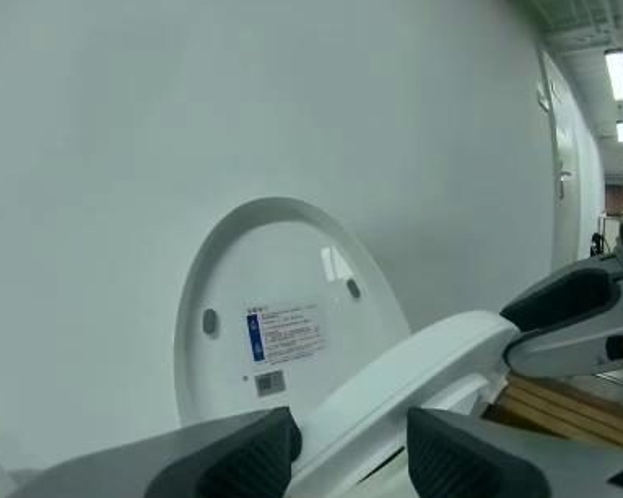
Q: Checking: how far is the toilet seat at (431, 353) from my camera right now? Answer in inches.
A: 3.5
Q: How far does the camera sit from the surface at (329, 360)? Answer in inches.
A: 17.1
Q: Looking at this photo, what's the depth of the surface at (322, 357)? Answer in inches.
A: 17.0
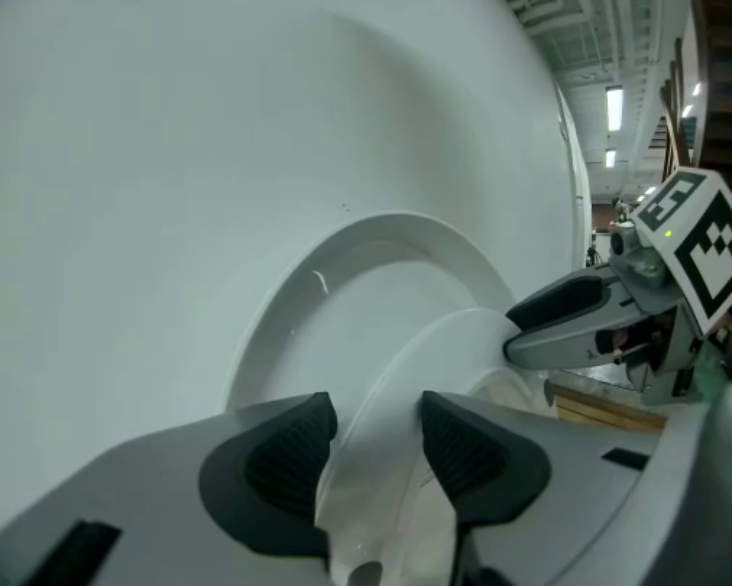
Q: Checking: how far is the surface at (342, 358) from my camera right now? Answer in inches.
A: 6.6
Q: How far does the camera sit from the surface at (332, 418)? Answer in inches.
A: 3.9
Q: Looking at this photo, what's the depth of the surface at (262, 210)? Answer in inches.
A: 6.6
